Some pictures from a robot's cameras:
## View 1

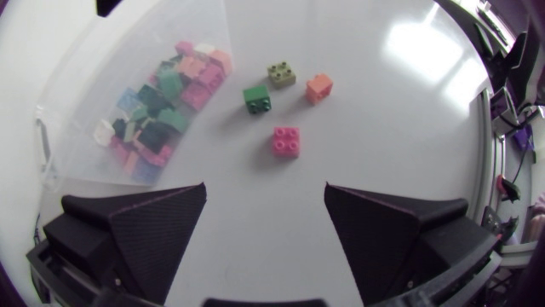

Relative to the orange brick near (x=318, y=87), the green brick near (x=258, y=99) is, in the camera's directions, 7.5 centimetres to the left, 1.6 centimetres down and 0.3 centimetres forward.
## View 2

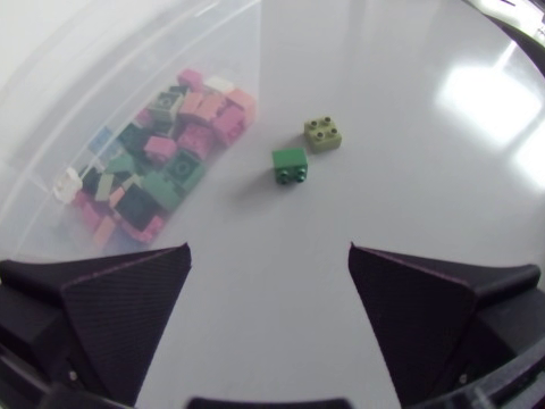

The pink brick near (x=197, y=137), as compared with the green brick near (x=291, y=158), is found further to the left in the image.
